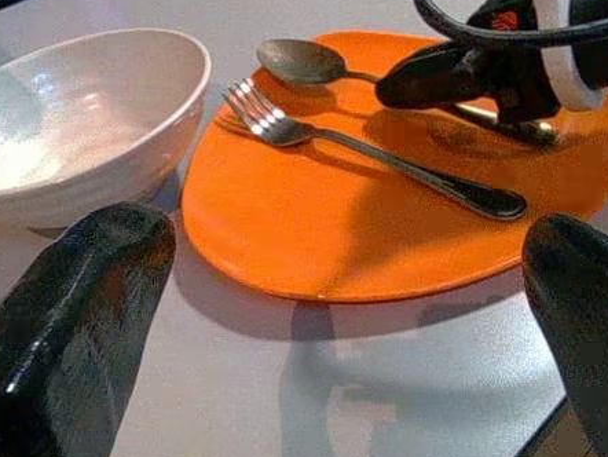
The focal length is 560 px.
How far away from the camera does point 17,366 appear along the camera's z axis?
0.059 metres

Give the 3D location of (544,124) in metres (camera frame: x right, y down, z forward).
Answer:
(0.121, -0.052, 0.278)

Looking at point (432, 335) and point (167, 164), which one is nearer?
point (432, 335)

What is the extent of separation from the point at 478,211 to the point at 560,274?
165mm

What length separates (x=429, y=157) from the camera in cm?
28.7

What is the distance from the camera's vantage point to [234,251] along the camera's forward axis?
0.255 metres

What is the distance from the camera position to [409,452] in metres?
0.190

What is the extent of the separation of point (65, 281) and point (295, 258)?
18.3 cm

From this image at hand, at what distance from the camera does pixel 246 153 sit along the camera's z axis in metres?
0.315

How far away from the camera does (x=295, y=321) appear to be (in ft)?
0.767

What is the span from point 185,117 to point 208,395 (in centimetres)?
12.1

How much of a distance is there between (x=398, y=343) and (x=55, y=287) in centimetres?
16.8

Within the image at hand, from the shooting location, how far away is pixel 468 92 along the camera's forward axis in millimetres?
255

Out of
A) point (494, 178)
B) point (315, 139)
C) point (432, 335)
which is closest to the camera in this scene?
point (432, 335)

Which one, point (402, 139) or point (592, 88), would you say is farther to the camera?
point (402, 139)

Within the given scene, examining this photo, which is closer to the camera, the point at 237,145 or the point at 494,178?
the point at 494,178

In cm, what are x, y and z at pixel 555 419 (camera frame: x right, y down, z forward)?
(8.4, 6.4, 19.3)

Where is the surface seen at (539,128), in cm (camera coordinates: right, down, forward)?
(11.8, -5.0, 27.6)

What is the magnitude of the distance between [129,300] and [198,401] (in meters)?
0.146

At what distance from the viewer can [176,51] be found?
1.024 feet

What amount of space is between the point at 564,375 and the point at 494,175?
0.189 metres

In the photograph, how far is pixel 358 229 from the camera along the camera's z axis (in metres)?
0.259

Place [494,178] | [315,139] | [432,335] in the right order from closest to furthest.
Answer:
[432,335]
[494,178]
[315,139]
